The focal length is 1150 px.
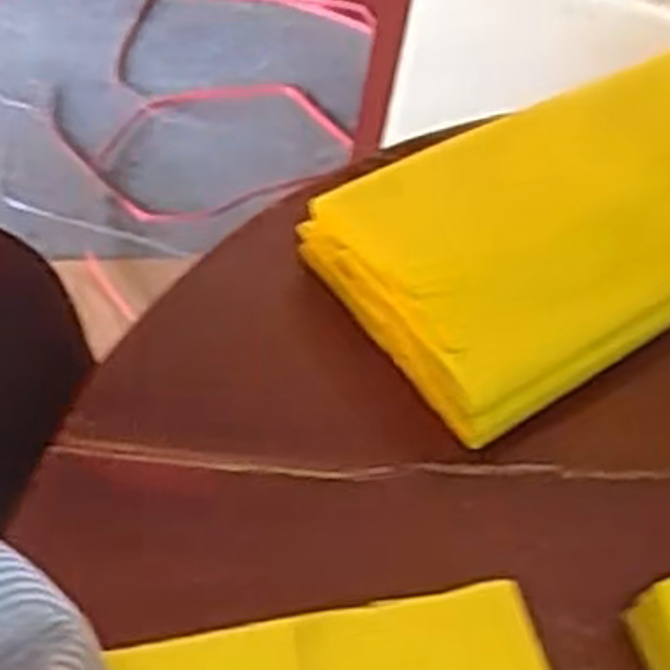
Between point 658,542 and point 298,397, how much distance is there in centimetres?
15.1

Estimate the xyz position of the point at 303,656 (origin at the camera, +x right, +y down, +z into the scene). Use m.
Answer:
(-0.011, 0.110, 0.412)

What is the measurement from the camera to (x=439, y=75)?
76.4 centimetres

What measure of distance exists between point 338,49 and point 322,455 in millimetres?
1021

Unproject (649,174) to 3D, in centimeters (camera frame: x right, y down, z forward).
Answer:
(14.0, -7.2, 51.3)

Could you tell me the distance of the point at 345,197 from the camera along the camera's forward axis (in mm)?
491

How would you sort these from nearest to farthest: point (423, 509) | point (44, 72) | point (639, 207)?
point (423, 509), point (639, 207), point (44, 72)

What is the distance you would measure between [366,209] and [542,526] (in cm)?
14.5

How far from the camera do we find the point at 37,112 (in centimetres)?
123.8

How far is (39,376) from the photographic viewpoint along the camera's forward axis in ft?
1.731

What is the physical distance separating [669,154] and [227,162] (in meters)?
0.838

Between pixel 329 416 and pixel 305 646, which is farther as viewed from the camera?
pixel 329 416

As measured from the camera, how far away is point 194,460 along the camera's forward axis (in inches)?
17.98

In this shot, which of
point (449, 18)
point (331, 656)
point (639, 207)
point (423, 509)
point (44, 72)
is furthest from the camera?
point (44, 72)

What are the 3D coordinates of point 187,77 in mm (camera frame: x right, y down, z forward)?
(-193, -336, 1473)

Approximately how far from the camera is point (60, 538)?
42.6 centimetres

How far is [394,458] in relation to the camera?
0.473 meters

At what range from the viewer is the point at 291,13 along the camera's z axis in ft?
4.688

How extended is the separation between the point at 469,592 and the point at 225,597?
87 mm

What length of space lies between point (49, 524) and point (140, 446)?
4.7cm

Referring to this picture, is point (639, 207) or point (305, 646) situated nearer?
point (305, 646)

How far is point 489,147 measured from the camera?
520 mm
